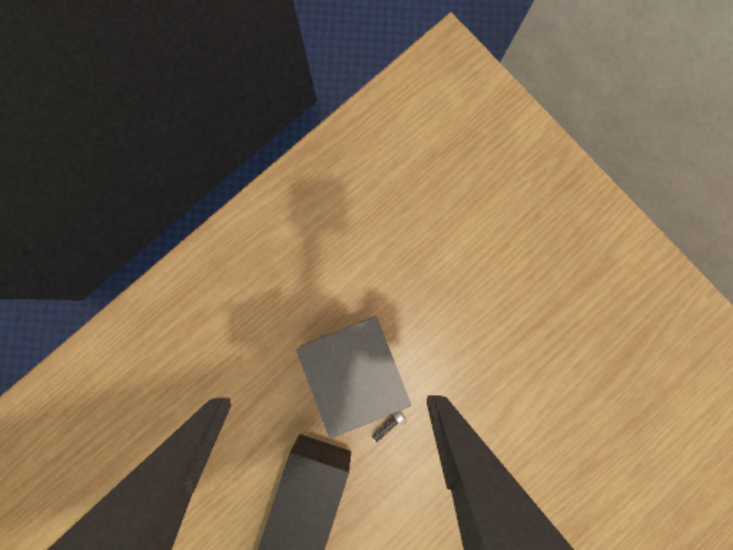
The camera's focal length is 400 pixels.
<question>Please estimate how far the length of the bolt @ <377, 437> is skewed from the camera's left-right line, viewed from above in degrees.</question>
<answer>around 41°</answer>
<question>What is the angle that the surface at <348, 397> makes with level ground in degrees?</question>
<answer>around 0°</answer>
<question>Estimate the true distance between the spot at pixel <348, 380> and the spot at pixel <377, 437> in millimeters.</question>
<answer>around 66 millimetres</answer>
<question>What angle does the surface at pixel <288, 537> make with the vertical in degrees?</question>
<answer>around 90°</answer>
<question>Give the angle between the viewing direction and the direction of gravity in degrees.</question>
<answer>around 5°</answer>
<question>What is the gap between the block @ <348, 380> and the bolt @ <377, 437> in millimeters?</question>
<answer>around 6 millimetres</answer>
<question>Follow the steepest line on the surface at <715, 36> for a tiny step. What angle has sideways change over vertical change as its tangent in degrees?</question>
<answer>around 0°</answer>
